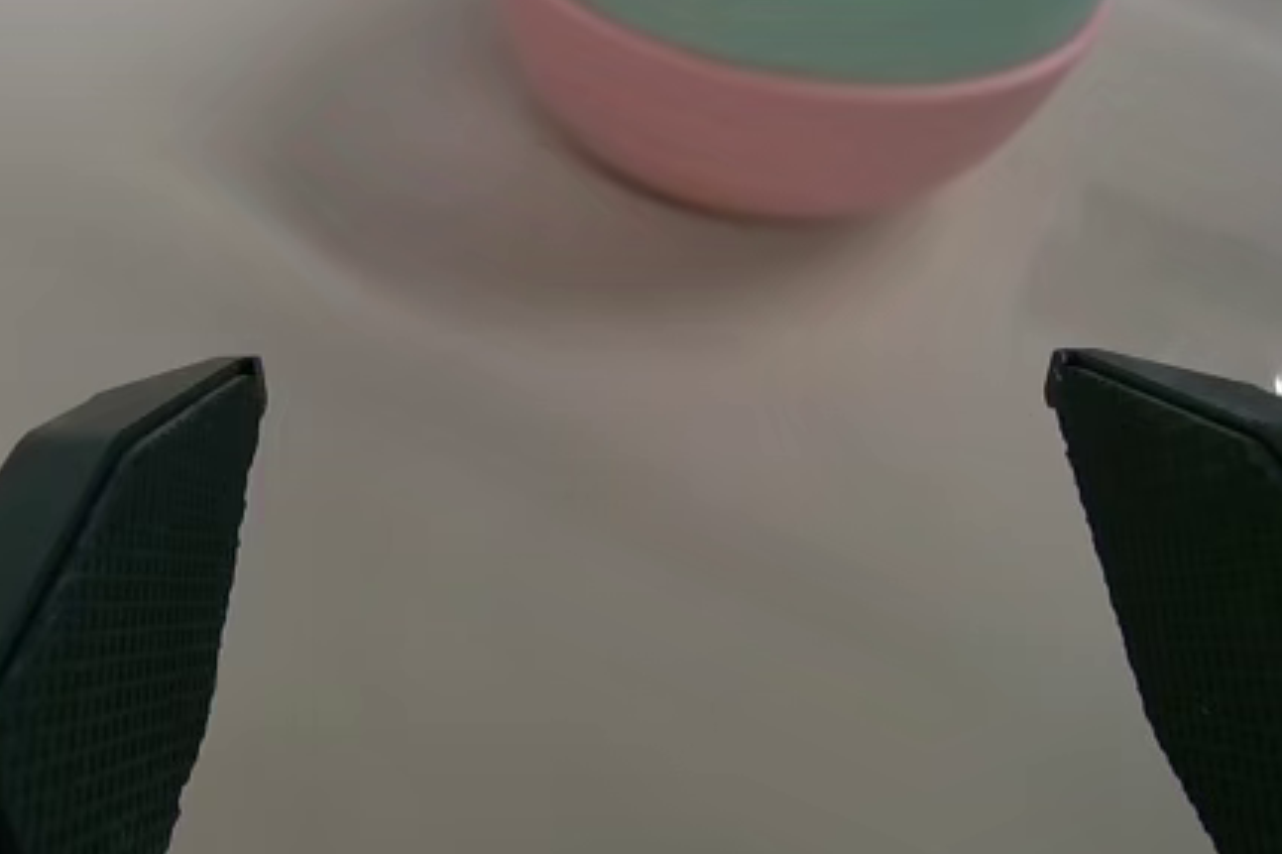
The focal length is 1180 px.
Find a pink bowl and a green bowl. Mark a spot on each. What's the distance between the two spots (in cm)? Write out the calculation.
Pink bowl: at (742, 123), depth ≈ 21.7 cm
Green bowl: at (792, 1), depth ≈ 19.7 cm
Offset in the image plane ≈ 1.9 cm
Depth offset = 21.7 - 19.7 = 2.0 cm
Distance = √(offset in the image plane² + depth offset²) = √(1.9² + 2.0²) = 2.8 cm
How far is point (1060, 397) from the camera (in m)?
0.100
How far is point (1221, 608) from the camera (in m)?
0.077
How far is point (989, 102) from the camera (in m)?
0.217
